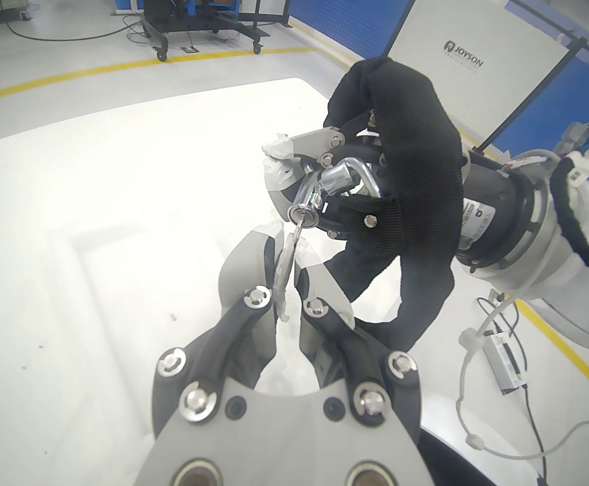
Need to know if the keyhole at x=302, y=216 is further from the camera than point x=237, y=145. (yes/no) -> no
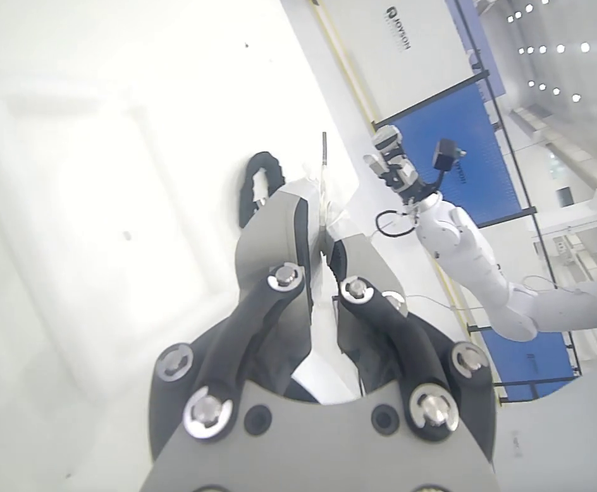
Need to know if point x=578, y=52 is further from the camera than point x=236, y=320. (yes/no) -> yes
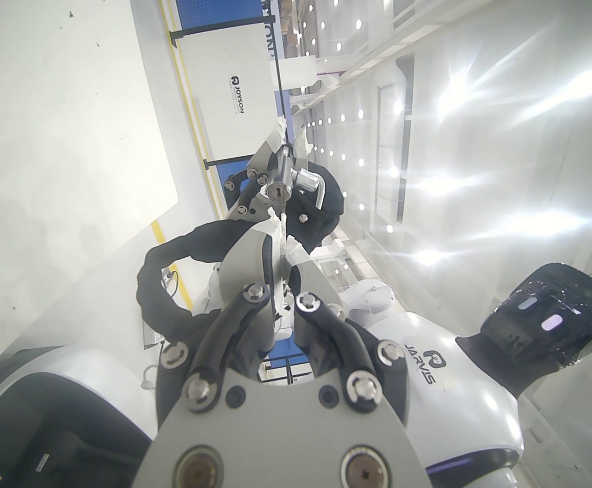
Need to know if point x=491, y=301 is further from the camera than the slick lock at x=278, y=181. (yes/no) -> yes
